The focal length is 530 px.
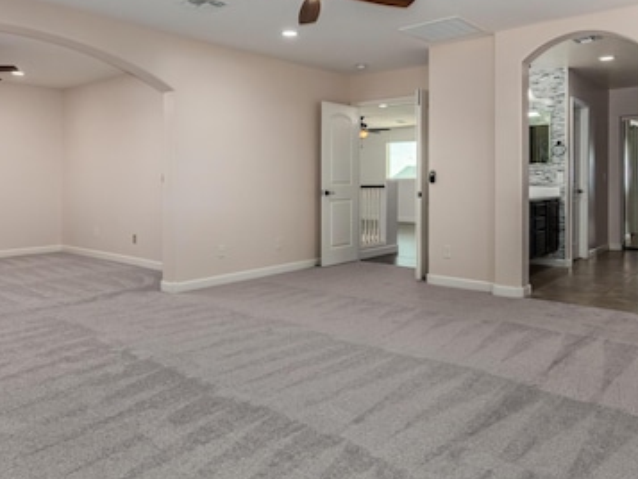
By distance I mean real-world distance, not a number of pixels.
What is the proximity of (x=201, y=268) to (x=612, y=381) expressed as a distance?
13.3 feet

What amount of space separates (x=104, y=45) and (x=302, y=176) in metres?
3.07

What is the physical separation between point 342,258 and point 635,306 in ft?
12.2

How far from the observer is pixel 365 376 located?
3.17m

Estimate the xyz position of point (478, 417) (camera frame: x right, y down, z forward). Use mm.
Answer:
(765, 842, 2648)

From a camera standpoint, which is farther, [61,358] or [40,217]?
[40,217]

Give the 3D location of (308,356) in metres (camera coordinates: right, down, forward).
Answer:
(-0.07, 0.74, 3.53)

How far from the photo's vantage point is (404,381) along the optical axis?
3.09m

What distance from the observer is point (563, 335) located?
3992mm

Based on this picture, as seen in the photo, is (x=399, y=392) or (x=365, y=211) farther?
(x=365, y=211)

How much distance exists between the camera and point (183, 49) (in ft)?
17.7

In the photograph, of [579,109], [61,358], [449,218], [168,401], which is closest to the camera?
[168,401]

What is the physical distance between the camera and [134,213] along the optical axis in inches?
293

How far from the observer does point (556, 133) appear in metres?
7.16

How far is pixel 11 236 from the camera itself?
8.17 meters

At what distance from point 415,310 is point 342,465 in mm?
2679

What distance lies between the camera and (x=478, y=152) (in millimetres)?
5525

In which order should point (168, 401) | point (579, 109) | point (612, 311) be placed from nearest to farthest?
point (168, 401)
point (612, 311)
point (579, 109)

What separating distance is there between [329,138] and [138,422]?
16.9 ft

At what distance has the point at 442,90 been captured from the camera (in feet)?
18.7

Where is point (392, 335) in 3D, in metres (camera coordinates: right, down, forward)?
(0.54, 0.69, 4.00)

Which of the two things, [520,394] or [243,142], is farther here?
[243,142]

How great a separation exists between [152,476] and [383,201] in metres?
7.00
